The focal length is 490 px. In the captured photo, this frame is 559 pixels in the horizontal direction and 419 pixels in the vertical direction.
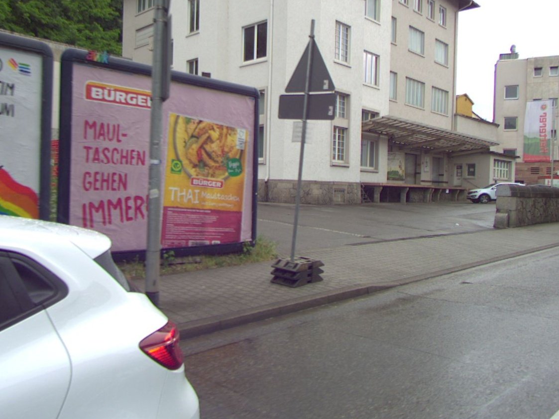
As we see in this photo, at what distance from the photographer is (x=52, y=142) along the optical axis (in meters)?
6.11

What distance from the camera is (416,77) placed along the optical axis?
42.0 meters

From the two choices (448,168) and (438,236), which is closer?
(438,236)

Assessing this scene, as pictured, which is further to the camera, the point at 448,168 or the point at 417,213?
the point at 448,168

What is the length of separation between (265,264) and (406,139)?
32.8 m

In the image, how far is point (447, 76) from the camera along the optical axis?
46.0 metres

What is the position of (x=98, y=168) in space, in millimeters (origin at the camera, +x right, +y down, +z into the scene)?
(-2538, -552, 6660)

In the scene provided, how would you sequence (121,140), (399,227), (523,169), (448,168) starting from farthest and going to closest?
1. (523,169)
2. (448,168)
3. (399,227)
4. (121,140)

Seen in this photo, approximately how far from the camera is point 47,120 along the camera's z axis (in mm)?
5971

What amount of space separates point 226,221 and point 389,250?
14.6ft

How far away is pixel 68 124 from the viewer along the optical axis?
244 inches

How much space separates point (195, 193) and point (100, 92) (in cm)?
225

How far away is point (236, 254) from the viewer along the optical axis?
8813mm

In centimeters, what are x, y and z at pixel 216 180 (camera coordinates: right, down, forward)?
(-108, -47, 838)

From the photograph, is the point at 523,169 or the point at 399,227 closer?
the point at 399,227

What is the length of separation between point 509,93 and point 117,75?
197 feet

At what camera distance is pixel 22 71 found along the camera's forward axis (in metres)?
5.76

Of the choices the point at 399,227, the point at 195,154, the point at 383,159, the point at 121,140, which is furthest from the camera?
the point at 383,159

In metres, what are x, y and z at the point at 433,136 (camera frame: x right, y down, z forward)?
(11.30, -5.31, 38.59)

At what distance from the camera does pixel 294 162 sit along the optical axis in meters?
26.1

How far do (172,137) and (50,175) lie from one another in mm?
2138

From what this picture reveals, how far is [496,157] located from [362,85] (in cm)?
2166

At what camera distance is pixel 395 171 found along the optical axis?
1561 inches
